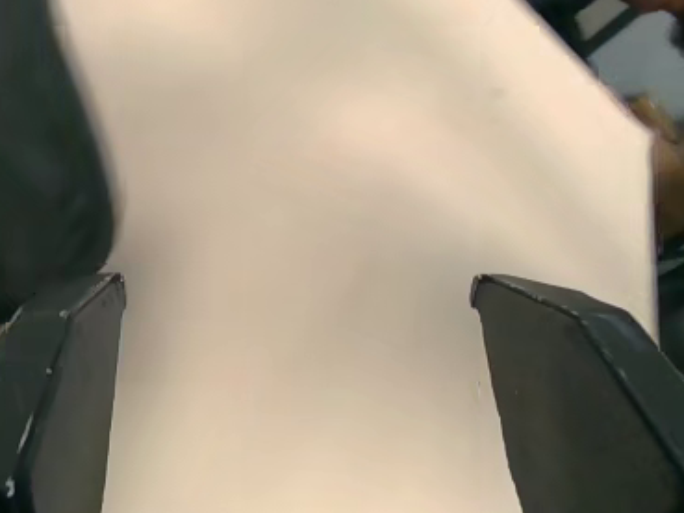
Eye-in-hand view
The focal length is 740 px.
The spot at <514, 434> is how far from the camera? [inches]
~3.8 inches
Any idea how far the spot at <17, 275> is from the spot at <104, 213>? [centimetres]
~3.0 centimetres
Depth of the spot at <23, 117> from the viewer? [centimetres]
~16.3 centimetres
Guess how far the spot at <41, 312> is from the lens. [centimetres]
~7.6 centimetres
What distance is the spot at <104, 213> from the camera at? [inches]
~6.5 inches
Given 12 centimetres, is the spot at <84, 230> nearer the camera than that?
no
